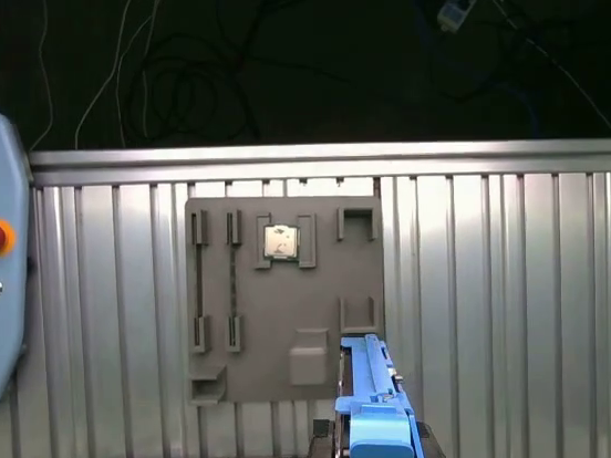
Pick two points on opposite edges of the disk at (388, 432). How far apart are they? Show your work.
Real span ≈ 2.7 cm
Endpoints: (333, 434), (418, 431)
Span in the image = √((418 - 333)² + (434 - 431)²) = 85 px
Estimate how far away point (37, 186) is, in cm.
45.9
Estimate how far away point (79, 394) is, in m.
0.469
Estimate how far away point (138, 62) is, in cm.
128.3
